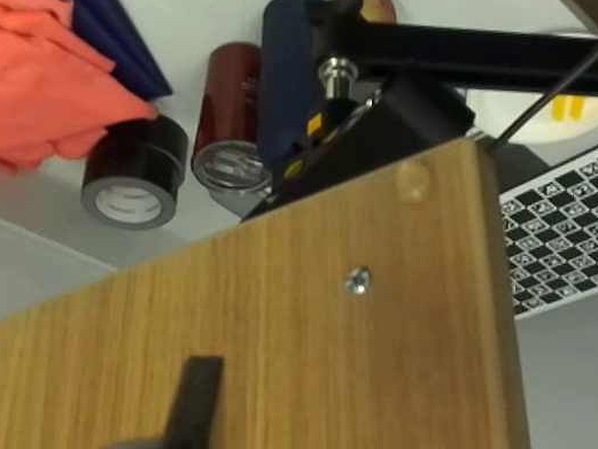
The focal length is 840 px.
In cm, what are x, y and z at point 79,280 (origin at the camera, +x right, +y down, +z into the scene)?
(-29.1, 7.5, 110.9)

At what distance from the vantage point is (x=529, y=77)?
0.427 meters

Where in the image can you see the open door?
[282,366]

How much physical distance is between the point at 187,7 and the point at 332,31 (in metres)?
0.503

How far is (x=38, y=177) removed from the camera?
1.117m

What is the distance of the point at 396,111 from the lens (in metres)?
0.314

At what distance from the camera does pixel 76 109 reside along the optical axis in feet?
3.109

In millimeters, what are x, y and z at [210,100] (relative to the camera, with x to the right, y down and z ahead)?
(-94, -131, 900)

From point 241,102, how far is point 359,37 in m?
0.459

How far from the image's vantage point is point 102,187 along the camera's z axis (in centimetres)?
100.4

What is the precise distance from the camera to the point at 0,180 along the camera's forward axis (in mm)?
1072

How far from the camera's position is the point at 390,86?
31.3 cm

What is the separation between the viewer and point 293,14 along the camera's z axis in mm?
857
